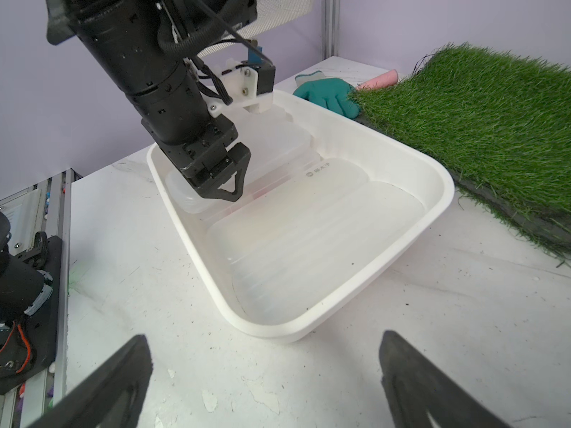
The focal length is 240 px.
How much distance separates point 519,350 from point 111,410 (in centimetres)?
28.4

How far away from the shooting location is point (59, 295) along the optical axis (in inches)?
11.28

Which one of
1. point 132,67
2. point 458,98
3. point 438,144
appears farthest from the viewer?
point 458,98

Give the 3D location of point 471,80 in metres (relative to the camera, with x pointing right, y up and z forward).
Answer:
(0.299, 0.203, 0.418)

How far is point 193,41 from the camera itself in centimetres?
15.7

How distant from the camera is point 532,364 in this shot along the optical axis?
21.0 centimetres

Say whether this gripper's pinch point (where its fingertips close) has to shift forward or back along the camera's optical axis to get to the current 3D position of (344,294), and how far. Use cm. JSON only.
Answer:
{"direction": "forward", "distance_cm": 8.5}

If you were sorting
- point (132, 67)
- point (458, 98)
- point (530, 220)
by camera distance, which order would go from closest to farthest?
1. point (132, 67)
2. point (530, 220)
3. point (458, 98)

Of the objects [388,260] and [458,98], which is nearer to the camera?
[388,260]

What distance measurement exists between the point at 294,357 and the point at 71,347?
24.6 centimetres

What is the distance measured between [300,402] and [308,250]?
13.0 centimetres

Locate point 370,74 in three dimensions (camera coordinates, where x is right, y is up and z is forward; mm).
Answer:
(190, 299, 567)

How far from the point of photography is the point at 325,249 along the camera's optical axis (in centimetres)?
27.6

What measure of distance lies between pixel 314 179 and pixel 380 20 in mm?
473

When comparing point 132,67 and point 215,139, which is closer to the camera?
point 132,67

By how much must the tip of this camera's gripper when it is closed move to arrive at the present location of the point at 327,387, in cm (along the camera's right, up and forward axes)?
(4.3, -8.6, 11.3)

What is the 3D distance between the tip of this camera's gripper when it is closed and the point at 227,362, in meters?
0.159

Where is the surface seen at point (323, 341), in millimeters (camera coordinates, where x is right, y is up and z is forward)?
(33, -110, 230)

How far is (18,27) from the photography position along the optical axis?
0.341 meters

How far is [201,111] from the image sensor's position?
0.696 ft

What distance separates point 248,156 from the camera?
0.247 metres

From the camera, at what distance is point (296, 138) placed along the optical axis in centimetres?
36.5

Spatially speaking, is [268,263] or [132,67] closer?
[132,67]

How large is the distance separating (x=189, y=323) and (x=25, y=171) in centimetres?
51.7

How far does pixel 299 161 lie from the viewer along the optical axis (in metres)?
0.355

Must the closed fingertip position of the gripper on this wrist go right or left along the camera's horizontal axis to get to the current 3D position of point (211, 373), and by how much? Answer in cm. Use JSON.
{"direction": "left", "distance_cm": 6.0}

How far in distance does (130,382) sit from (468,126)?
45.9 centimetres
